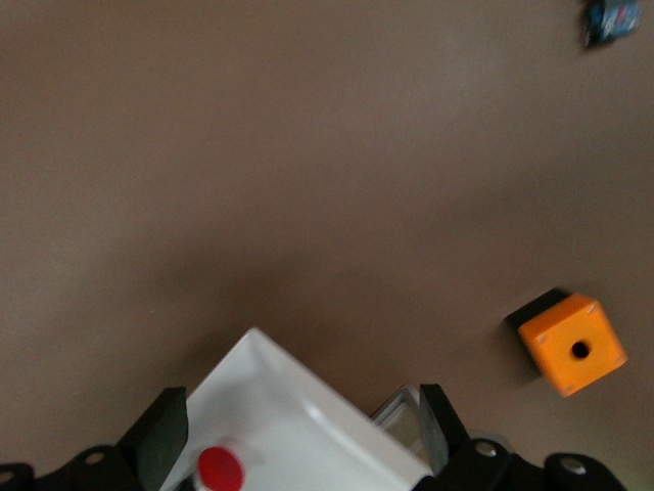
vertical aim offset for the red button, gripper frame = Down 11.7cm
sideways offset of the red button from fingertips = Left 7.0cm
